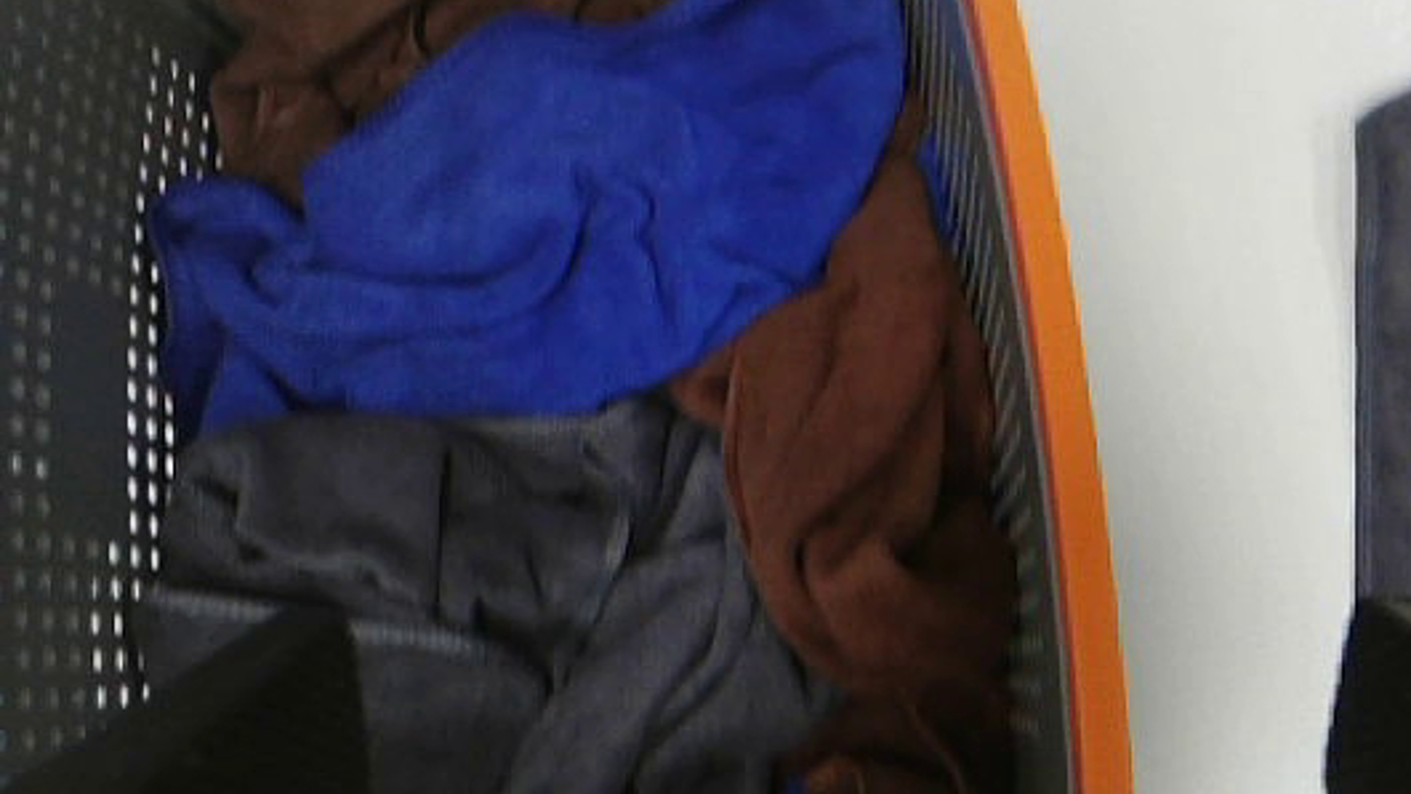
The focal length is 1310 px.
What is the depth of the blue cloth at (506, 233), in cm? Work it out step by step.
Real size ≈ 25.9 cm
Opposite edges: (179, 421), (897, 9)
Size in the image = √((897 − 179)² + (421 − 9)²) = 828 px
Distance = focal length × real size ÷ size in the image = 1310 × 25.9 ÷ 828 = 41.0 cm
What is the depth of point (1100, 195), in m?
0.48
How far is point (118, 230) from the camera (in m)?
0.40
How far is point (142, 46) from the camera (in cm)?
41.6
